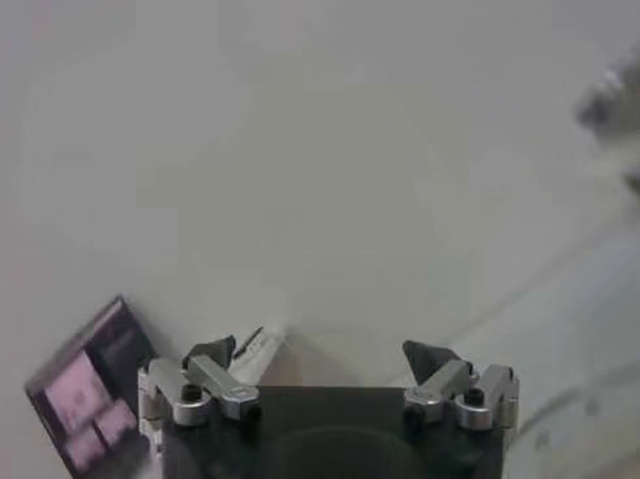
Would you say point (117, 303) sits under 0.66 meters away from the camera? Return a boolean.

false

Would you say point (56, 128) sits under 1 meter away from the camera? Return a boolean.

true

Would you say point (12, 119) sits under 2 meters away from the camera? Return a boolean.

true

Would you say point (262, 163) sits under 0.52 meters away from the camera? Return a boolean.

false

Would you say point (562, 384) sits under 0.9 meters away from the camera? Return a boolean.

true

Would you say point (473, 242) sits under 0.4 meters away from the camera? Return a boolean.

false

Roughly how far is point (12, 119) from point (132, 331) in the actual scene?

0.481 meters

